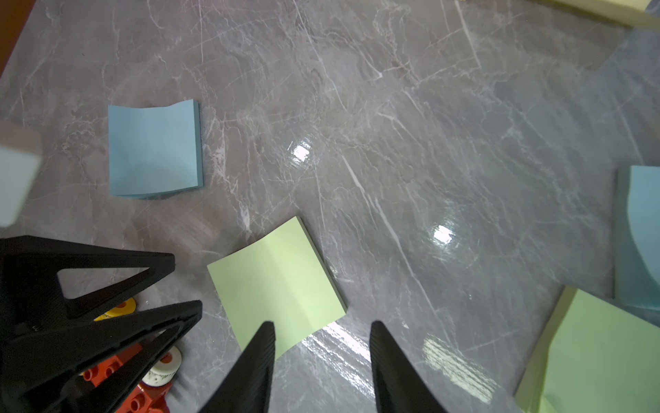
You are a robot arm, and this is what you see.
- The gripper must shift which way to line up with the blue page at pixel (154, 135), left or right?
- Left
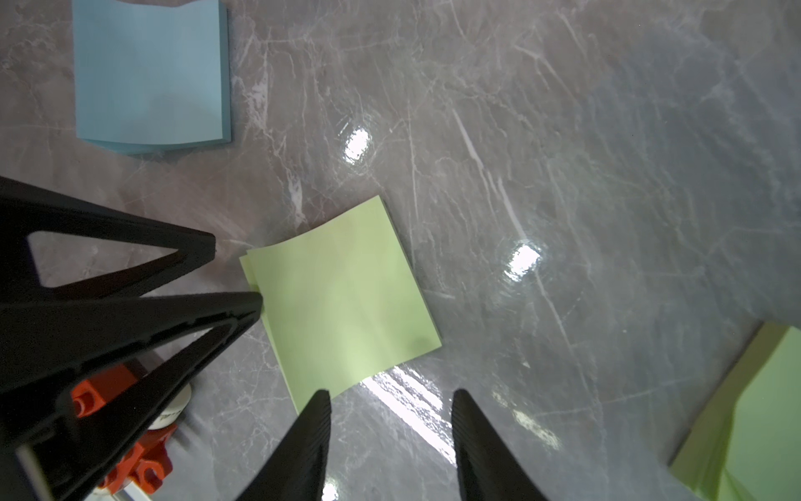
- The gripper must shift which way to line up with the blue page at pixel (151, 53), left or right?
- Left
